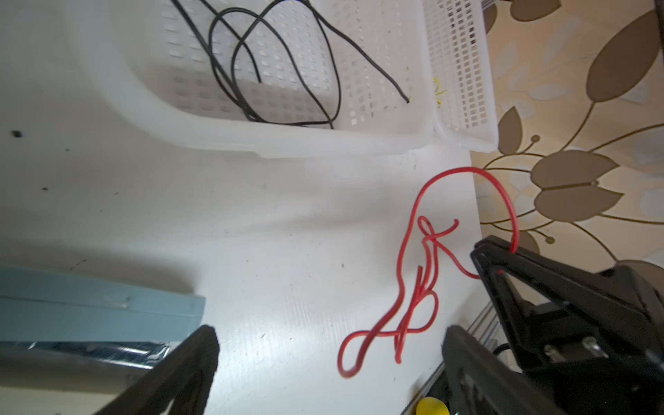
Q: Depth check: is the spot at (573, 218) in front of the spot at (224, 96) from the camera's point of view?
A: No
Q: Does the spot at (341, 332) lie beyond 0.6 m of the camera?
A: No
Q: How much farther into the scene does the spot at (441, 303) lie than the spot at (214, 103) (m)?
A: The spot at (441, 303) is 0.236 m farther back.
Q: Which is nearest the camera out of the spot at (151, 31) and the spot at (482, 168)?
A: Closer: the spot at (151, 31)
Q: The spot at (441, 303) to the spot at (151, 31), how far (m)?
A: I'd say 0.520 m.
